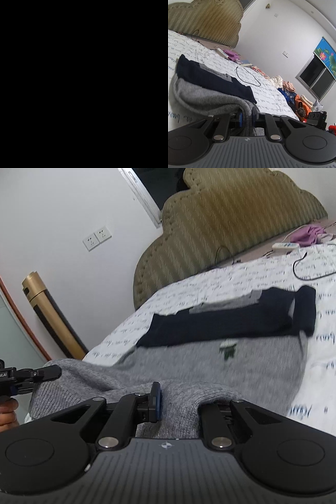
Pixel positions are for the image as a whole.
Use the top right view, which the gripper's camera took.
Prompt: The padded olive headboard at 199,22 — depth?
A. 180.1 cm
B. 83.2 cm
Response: B.

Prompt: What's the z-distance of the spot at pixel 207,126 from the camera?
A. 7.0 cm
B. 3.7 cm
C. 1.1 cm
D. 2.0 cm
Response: A.

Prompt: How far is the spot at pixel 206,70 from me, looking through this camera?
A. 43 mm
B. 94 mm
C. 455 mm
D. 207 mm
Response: C.

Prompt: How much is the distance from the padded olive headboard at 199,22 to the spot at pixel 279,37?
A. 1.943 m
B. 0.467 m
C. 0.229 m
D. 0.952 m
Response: A.

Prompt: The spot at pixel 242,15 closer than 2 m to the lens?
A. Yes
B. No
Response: A.

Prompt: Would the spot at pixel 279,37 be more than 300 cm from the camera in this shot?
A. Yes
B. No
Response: B.

